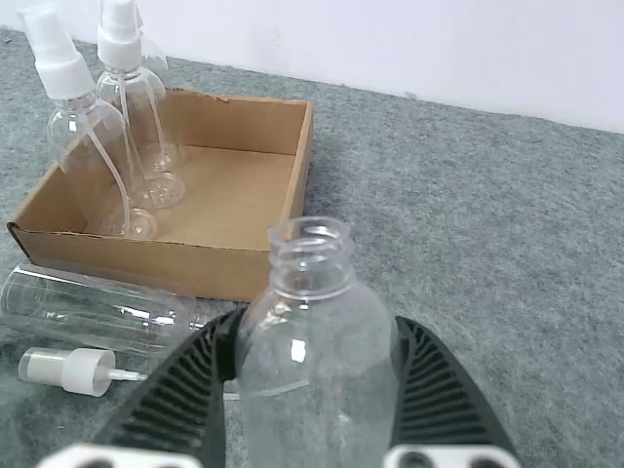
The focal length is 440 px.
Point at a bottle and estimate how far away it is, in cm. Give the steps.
Location: (317, 336)
Endpoints: (237, 342), (396, 342)
Apparent size = 396 - 237 = 159 px
Real size ~ 4.3 cm
Depth = focal length * real size / apparent size = 440 * 4.3 / 159 = 11.9 cm
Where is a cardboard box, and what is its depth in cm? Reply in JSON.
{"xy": [248, 143], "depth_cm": 35.2}
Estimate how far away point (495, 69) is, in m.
0.389
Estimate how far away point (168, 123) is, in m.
0.308
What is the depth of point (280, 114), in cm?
33.0
